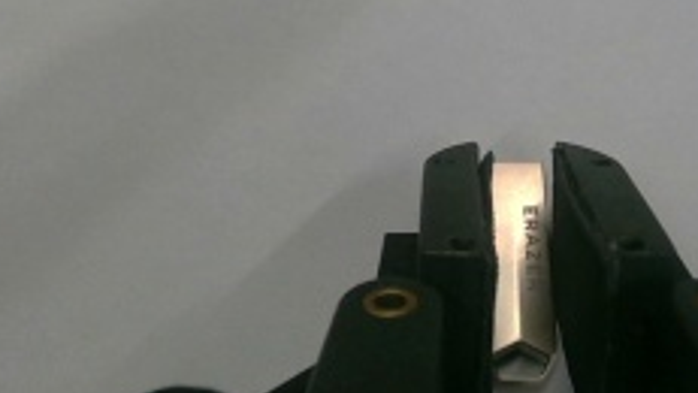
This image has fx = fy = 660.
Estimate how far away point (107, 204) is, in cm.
11.3
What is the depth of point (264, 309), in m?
0.106
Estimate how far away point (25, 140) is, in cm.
11.8
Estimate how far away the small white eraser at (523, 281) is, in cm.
10.3
